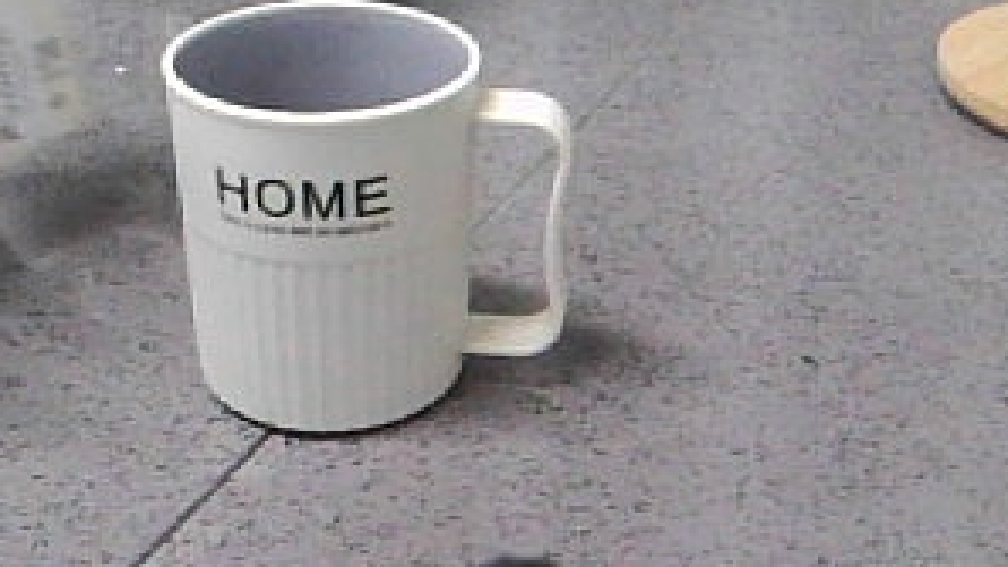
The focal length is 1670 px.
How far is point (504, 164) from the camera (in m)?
0.602
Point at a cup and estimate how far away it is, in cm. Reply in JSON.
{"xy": [293, 157], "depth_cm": 40.5}
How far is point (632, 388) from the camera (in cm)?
47.4
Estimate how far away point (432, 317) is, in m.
0.447
